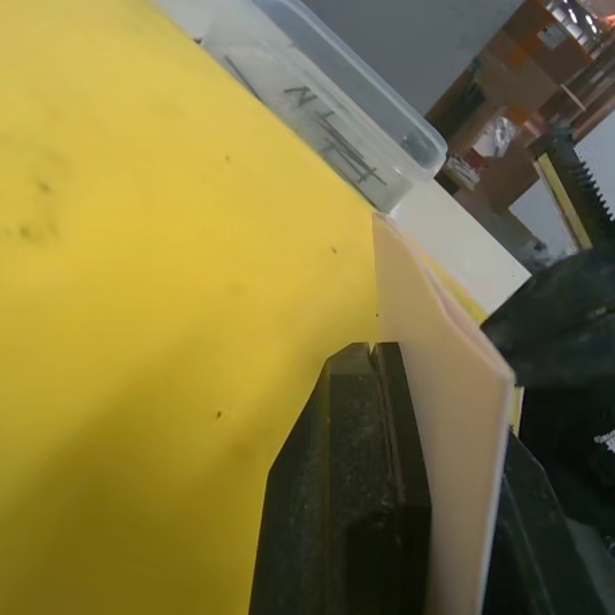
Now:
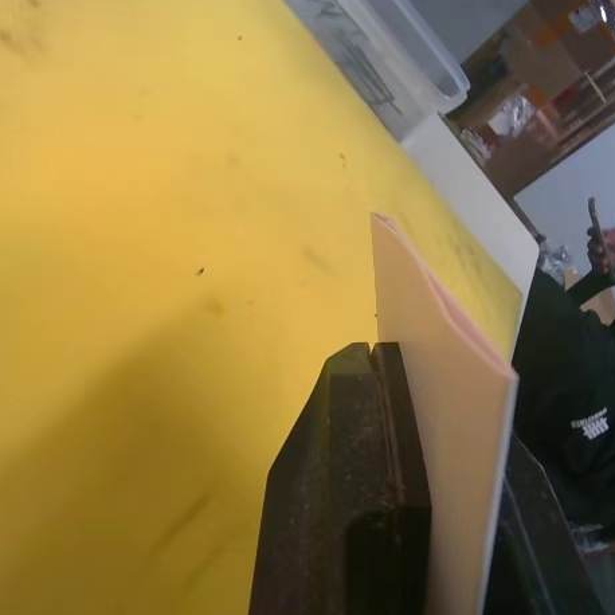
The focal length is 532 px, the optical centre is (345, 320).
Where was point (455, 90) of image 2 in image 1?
[435, 155]
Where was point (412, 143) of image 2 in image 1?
[397, 210]
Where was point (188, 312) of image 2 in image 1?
[210, 458]
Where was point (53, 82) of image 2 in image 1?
[66, 260]
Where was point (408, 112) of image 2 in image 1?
[391, 181]
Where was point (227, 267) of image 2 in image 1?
[239, 402]
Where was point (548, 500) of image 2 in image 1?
on the gripper
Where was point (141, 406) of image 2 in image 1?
[179, 566]
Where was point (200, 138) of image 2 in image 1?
[201, 275]
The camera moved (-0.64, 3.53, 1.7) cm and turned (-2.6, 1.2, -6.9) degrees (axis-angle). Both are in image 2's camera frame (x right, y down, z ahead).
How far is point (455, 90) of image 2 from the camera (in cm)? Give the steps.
In image 1: (435, 155)
Lens distortion: small
With the camera's turn undone = (435, 155) rotated by (2.6, -1.2, 6.9) degrees = (446, 140)
Parallax in y = 140 - 90 = 50 px
Pixels from centre = 140 - 320 = -180 px
Depth = (focal length × move down - pixels from centre × move ahead) / parallax = (532 × 3.53 - (-180) × 1.7) / 50 = (1877.96 - (-306)) / 50 = 2183.96 / 50 = 43.7 cm
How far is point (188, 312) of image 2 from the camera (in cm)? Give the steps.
In image 1: (210, 458)
Lens distortion: small
With the camera's turn undone = (210, 458) rotated by (2.6, -1.2, 6.9) degrees = (185, 416)
Parallax in y = 416 - 312 = 104 px
Pixels from centre = 416 - 320 = 96 px
Depth = (focal length × move down - pixels from centre × move ahead) / parallax = (532 × 3.53 - 96 × 1.7) / 104 = (1877.96 - 163.2) / 104 = 1714.76 / 104 = 16.5 cm
